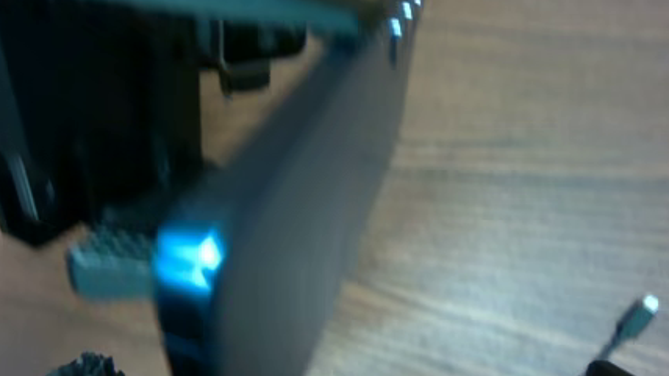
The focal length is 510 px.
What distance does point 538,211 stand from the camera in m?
0.33

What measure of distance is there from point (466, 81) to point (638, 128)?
12.0 centimetres

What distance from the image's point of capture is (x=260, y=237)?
6.4 cm

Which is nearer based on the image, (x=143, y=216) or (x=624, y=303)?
(x=143, y=216)

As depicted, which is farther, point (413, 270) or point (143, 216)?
point (413, 270)

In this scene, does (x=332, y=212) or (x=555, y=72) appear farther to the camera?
(x=555, y=72)

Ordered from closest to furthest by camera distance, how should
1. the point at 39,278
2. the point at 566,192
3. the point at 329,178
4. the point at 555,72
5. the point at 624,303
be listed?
the point at 329,178 < the point at 624,303 < the point at 566,192 < the point at 555,72 < the point at 39,278

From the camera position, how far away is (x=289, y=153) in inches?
2.80

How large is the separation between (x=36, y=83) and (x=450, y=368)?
10.46 inches

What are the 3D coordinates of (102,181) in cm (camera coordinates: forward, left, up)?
(16.7, 7.5, 0.2)

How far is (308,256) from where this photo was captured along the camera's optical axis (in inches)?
3.69

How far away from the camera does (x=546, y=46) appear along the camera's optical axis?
37.0 cm

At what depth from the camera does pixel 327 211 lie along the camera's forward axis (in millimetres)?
101

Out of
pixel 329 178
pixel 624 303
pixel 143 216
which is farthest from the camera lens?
pixel 624 303

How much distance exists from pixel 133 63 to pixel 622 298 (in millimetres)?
293

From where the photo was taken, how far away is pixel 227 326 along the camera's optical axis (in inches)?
2.37

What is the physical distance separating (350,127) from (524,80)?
29.8 centimetres

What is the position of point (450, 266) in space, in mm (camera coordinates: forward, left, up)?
(327, -76, -51)

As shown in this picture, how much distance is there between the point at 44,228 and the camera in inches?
6.40

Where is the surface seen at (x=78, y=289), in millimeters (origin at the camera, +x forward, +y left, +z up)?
(156, 78, -31)

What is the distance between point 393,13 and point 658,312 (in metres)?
0.27

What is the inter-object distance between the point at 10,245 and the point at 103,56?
33.3 cm

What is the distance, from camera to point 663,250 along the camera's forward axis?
302mm
